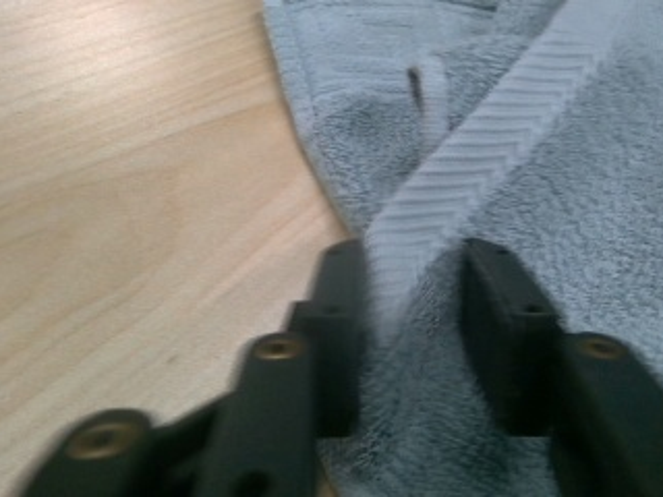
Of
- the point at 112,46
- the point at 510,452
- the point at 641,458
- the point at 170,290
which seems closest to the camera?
the point at 641,458

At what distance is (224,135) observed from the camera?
0.14 metres

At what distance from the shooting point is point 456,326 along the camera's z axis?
95 millimetres

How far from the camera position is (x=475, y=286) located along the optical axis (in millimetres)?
85

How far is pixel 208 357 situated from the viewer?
0.10 meters

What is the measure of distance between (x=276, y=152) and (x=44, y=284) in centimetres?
6.8

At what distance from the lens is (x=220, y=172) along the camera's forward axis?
13.2 cm

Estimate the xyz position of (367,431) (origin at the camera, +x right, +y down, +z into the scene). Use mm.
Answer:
(7, 34, 82)

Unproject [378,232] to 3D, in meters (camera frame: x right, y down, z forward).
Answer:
(0.010, -0.003, 0.098)

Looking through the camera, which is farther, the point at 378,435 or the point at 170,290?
the point at 170,290

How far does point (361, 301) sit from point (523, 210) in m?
0.05

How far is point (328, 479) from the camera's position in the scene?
0.263 ft

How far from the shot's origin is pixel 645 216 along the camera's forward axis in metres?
0.10

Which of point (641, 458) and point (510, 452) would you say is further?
point (510, 452)

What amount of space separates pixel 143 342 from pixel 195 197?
1.63 inches

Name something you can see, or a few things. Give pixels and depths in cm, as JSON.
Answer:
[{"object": "ribbed hem", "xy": [450, 168], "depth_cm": 10.2}]

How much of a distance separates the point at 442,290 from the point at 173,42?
0.12 meters

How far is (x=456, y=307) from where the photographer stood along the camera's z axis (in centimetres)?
9.6
